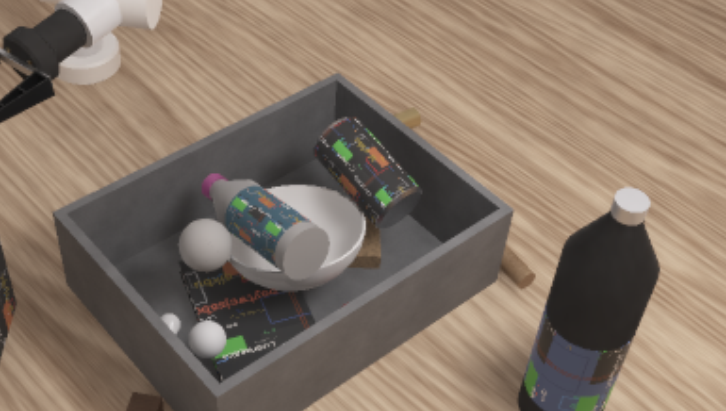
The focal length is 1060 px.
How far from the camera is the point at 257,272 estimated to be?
44.22 inches

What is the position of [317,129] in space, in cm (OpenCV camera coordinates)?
(-5.8, -9.7, 134.5)

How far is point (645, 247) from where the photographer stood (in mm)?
941

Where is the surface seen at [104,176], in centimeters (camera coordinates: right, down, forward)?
(-32.8, -3.7, 133.7)

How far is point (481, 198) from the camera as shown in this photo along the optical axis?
1.192 meters

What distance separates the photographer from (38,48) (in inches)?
42.47

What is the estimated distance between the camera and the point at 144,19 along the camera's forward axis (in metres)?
1.151

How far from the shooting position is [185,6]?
5.262ft

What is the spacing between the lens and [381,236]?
1293 mm

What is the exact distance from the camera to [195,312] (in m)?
1.190

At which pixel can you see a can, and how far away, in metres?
[366, 172], 1.175 metres

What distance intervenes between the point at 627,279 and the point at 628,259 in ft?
0.064
